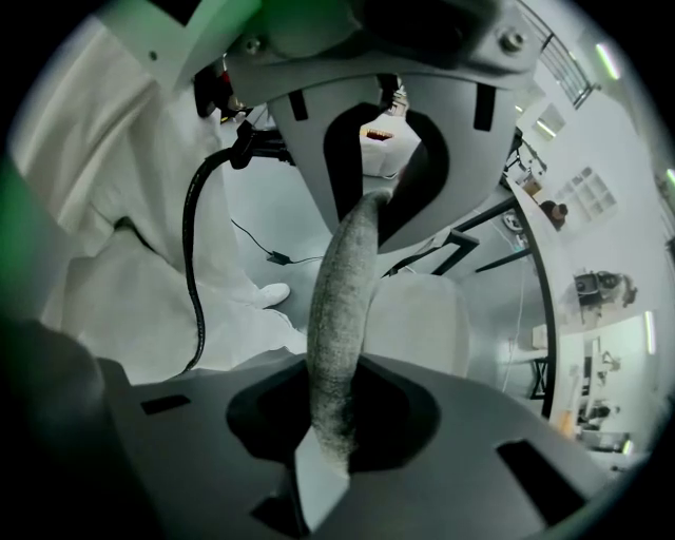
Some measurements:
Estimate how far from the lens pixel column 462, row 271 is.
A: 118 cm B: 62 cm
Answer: A
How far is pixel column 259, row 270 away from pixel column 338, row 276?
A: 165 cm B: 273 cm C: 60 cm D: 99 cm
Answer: D
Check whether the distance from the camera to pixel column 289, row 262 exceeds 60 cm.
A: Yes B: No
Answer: A
